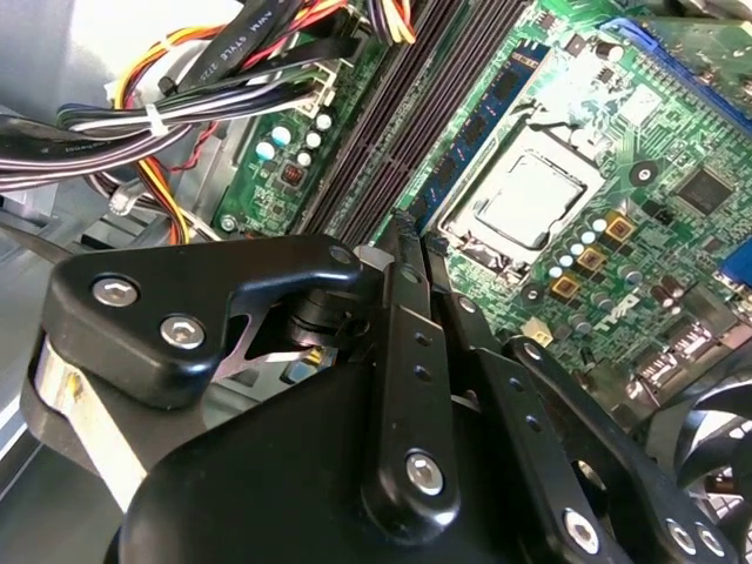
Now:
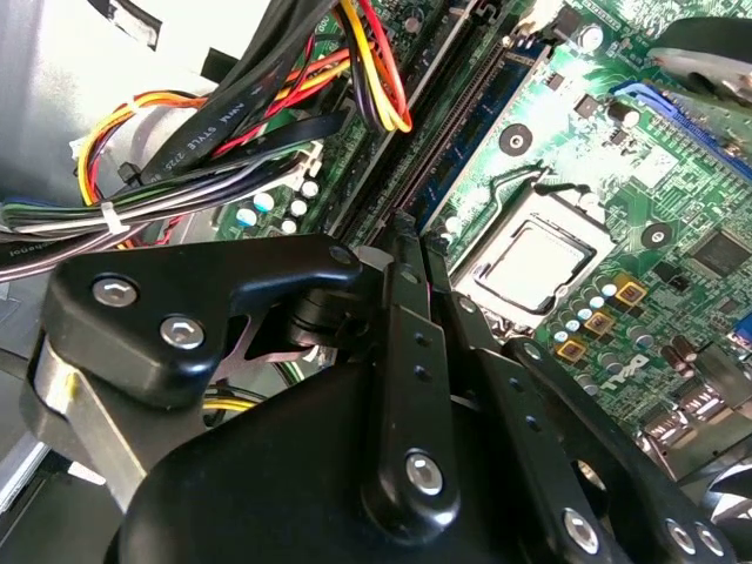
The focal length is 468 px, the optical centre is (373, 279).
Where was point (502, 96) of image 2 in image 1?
[498, 36]
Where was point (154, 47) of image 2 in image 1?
out of view
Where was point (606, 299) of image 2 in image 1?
[598, 235]
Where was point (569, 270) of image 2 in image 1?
[562, 206]
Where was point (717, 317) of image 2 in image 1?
[702, 257]
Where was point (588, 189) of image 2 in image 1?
[578, 127]
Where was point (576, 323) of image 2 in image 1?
[569, 259]
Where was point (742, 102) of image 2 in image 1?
[707, 17]
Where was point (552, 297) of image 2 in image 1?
[547, 233]
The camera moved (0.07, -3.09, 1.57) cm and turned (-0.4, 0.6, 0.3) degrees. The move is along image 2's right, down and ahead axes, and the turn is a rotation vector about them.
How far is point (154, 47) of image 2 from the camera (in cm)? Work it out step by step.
Match in image 1: out of view, so can't triangulate
Depth ≈ 11.3 cm
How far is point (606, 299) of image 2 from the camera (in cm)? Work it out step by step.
Match in image 1: (598, 235)
Lens distortion: small
Without the rotation = (598, 235) rotated by (0.4, -0.6, -0.3) degrees = (592, 231)
Disparity in y = 231 − 299 = -68 px
Pixels from centre = 231 − 279 = -48 px
Depth = (focal length × move down − pixels from centre × move ahead) / disparity = (468 × (-3.09) − (-48) × 1.57) / (-68) = (-1446.12 − (-75.36)) / (-68) = -1370.76 / (-68) = 20.2 cm
